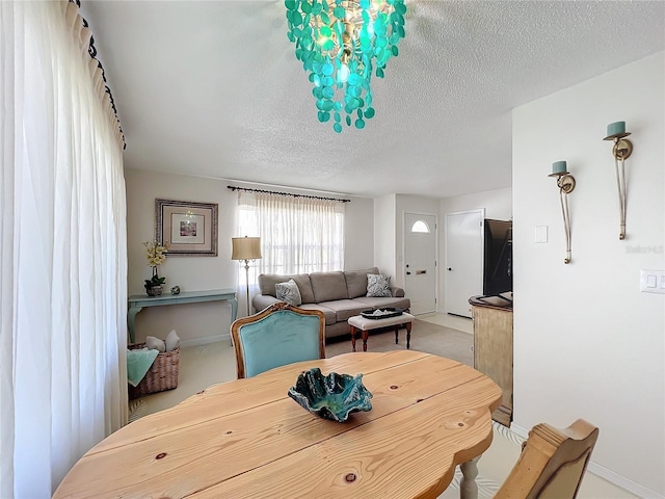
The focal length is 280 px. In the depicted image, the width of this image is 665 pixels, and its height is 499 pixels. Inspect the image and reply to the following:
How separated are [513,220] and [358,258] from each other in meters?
3.53

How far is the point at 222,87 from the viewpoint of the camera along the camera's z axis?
1766 millimetres

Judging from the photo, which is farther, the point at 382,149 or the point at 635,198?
the point at 382,149

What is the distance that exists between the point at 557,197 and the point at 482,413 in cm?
157

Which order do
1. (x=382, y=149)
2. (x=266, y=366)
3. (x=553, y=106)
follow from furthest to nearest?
(x=382, y=149) → (x=553, y=106) → (x=266, y=366)

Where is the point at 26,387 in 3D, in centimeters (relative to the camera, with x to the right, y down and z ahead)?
(-86, 39, 80)

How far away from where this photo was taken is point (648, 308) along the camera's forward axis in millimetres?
1501

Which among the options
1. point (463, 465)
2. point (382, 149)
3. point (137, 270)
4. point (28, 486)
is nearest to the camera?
point (28, 486)

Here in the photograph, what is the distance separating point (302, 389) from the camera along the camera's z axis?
3.57ft

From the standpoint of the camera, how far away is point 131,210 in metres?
3.59

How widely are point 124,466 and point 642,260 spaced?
239 centimetres

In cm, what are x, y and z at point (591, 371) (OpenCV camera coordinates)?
(154, 72, 169)

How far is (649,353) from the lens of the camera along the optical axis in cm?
149

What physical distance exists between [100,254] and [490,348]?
282 cm

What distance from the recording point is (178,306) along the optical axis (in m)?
3.84

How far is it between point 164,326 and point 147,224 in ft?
4.46

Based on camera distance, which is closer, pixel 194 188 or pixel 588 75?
pixel 588 75

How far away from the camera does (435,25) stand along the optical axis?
50.4 inches

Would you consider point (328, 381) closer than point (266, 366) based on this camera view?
Yes

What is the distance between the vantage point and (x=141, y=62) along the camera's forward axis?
60.4 inches

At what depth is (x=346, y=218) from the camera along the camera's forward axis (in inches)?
210

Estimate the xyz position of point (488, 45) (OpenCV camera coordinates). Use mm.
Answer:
(777, -1014, 1412)

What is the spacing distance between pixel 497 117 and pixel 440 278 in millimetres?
4099
